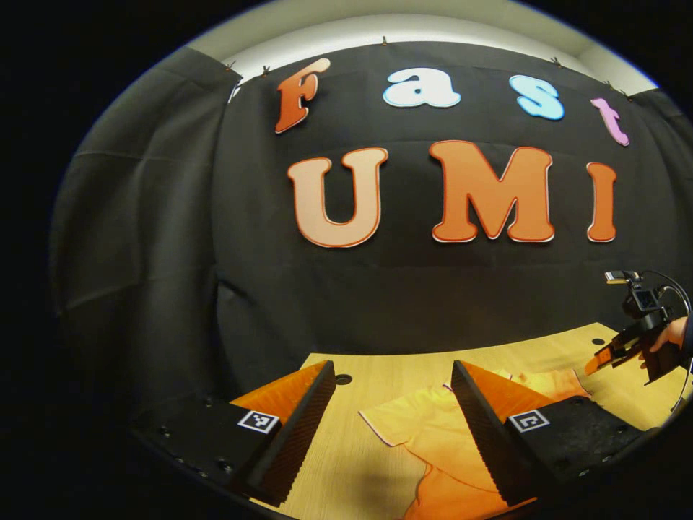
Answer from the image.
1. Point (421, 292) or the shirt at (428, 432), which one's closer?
The shirt at (428, 432).
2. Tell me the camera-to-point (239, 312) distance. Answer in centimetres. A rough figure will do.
Approx. 74 cm.
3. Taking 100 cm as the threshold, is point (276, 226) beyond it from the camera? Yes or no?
No.
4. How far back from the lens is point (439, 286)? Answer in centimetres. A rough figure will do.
Approx. 61 cm.
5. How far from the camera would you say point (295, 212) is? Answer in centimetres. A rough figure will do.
Approx. 71 cm.
